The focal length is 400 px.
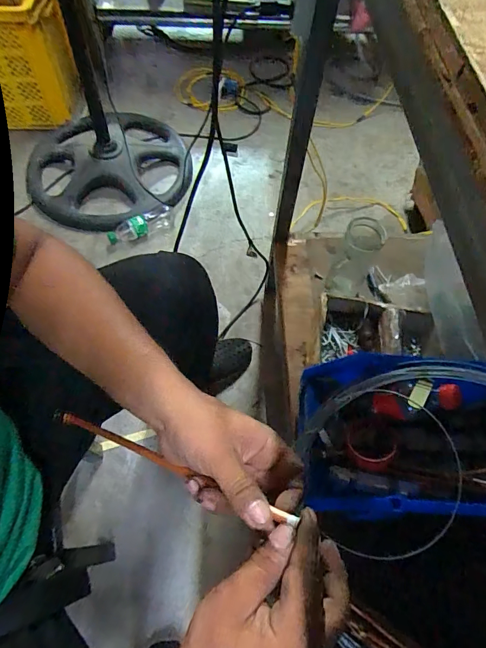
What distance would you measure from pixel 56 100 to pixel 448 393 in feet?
4.356

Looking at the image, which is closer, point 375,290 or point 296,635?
point 296,635

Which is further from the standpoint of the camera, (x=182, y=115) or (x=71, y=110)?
(x=182, y=115)

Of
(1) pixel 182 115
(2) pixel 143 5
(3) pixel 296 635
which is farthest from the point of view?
(1) pixel 182 115

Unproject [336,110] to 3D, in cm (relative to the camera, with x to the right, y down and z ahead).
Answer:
(32.9, -75.0, 140.3)

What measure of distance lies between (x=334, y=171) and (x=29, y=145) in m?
0.926

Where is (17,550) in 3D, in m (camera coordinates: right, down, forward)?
(-0.209, 0.209, 0.369)

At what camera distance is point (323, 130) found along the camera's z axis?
1389mm

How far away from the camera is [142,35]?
142.3 cm

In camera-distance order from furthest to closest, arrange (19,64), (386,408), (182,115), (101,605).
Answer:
(182,115) > (19,64) > (101,605) > (386,408)

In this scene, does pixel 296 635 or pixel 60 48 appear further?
pixel 60 48

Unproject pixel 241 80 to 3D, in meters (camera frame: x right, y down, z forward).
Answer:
(-0.007, -0.843, 1.381)

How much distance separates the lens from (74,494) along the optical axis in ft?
2.652

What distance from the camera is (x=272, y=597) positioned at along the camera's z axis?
0.848ft

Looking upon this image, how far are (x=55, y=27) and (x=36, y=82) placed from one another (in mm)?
155

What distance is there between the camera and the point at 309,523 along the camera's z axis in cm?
27.9

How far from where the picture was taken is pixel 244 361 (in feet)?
3.011

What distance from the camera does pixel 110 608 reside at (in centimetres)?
73.3

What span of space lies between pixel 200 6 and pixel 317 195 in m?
0.628

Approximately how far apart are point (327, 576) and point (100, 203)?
1.083 m

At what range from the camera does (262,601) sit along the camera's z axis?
25.5cm

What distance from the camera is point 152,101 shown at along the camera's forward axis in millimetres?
1414

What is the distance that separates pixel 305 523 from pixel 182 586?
0.609m
